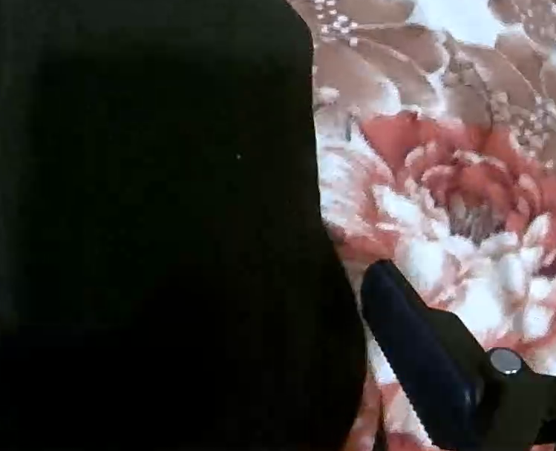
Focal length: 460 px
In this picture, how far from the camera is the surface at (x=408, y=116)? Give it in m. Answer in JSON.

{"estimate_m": 0.234}

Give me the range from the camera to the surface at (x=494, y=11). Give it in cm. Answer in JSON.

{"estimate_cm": 28.8}

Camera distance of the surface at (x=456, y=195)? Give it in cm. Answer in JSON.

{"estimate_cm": 21.5}

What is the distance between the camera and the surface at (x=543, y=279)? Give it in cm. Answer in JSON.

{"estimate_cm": 19.5}

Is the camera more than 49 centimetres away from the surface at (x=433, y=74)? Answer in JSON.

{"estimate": false}

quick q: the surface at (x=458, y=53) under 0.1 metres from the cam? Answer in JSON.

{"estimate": false}

